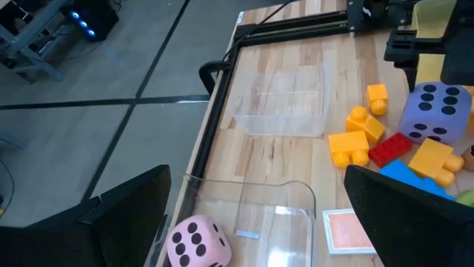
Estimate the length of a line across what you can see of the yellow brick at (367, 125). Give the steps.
Physical size ≈ 7.0 cm
Edges: (348, 115), (383, 133)
Size in pixels = √((383 - 348)² + (133 - 115)²) = 39 px
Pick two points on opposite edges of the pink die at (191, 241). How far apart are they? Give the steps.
Physical size ≈ 9.9 cm
Edges: (167, 241), (227, 241)
Size in pixels = 227 - 167 = 60 px
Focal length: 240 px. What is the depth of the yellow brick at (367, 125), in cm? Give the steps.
Distance from the camera = focal length · physical size / size in pixels = 240 · 7.0 / 39 = 43.1 cm
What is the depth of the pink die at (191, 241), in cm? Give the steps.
Distance from the camera = focal length · physical size / size in pixels = 240 · 9.9 / 60 = 39.6 cm
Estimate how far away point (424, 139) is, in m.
0.405
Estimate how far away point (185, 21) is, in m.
2.660
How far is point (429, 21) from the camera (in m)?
0.532
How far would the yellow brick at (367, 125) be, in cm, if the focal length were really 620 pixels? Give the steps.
Distance from the camera = focal length · physical size / size in pixels = 620 · 7.0 / 39 = 111.3 cm
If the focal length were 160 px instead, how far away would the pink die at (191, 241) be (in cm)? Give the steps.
Distance from the camera = focal length · physical size / size in pixels = 160 · 9.9 / 60 = 26.4 cm
